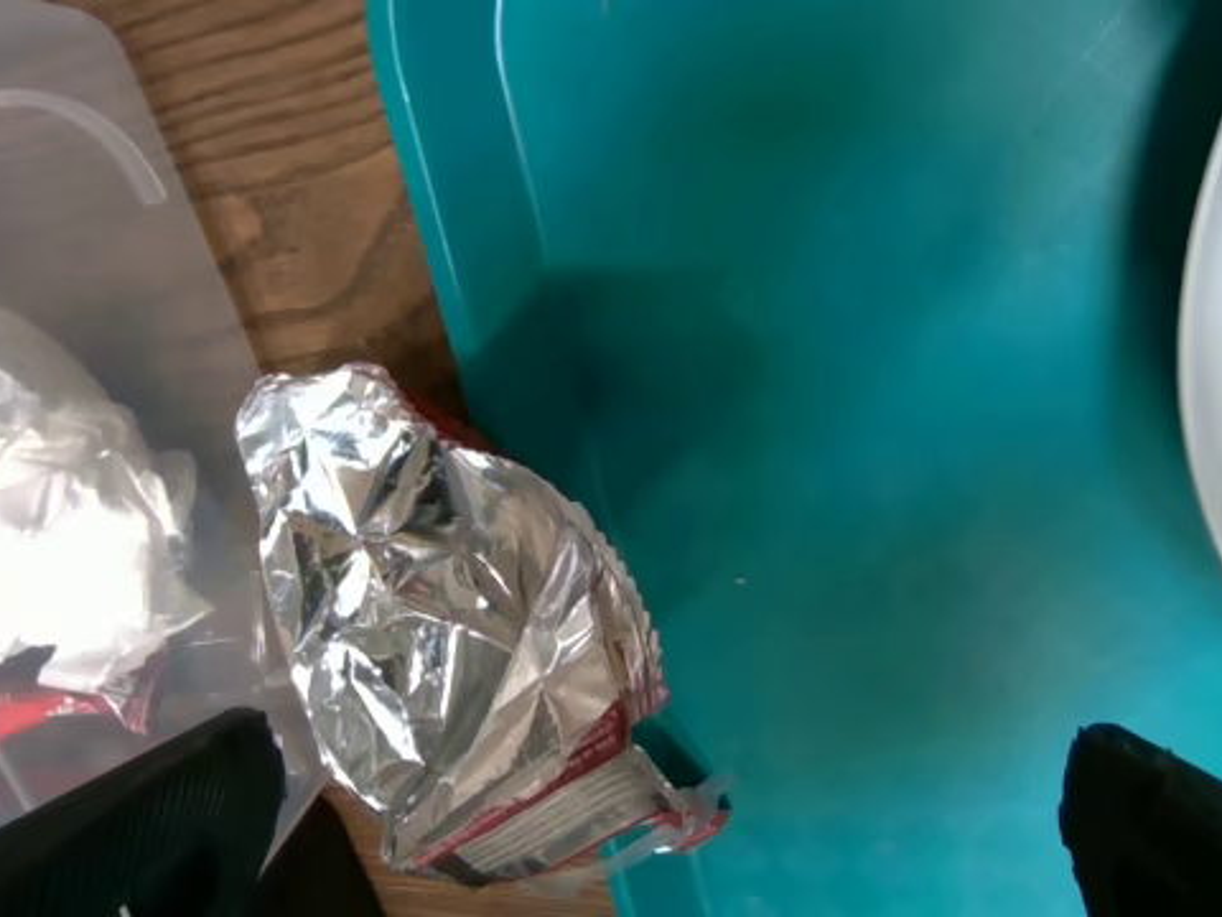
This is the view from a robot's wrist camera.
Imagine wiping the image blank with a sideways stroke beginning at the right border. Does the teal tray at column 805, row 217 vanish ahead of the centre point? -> yes
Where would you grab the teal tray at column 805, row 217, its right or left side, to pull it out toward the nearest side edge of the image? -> right
